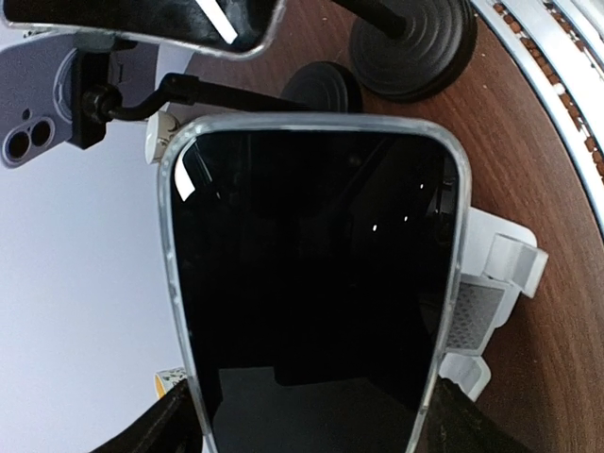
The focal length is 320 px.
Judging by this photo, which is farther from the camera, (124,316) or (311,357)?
(124,316)

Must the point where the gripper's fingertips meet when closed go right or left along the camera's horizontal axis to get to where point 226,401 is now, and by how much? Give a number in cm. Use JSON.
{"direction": "left", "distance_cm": 2.5}

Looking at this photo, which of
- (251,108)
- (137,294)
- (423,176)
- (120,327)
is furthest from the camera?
(137,294)

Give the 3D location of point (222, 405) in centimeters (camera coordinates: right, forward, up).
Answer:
(-2.6, 8.2, -5.0)

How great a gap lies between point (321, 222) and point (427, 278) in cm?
3.2

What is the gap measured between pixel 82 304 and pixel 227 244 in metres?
0.68

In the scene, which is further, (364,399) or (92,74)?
(92,74)

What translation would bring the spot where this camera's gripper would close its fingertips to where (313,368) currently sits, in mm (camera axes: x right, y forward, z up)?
(0, -11, 17)

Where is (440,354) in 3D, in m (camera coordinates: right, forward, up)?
(0.039, 0.085, -0.035)

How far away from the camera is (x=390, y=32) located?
194 millimetres

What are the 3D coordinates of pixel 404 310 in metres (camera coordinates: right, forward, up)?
(0.025, 0.080, -0.020)

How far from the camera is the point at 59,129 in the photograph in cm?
15.4

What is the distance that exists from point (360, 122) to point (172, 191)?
0.149 ft

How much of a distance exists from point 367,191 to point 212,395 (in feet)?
0.23

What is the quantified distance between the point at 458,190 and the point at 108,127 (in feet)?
2.94

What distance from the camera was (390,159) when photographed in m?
0.07

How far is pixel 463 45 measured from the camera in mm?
170

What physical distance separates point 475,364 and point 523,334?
3.37 inches

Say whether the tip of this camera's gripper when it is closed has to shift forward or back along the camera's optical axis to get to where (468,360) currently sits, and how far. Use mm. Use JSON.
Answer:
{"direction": "forward", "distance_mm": 21}

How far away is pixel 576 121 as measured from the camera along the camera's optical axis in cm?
13.1

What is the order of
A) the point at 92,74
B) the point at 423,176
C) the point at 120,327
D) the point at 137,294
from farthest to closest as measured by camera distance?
the point at 137,294 > the point at 120,327 > the point at 92,74 > the point at 423,176

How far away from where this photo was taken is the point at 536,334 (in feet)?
0.51

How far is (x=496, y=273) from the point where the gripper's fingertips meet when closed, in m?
0.08

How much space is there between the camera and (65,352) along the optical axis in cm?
48.9

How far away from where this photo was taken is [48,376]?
44.9 centimetres

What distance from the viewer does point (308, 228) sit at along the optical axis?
0.241 ft

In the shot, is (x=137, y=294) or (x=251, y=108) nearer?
(x=251, y=108)
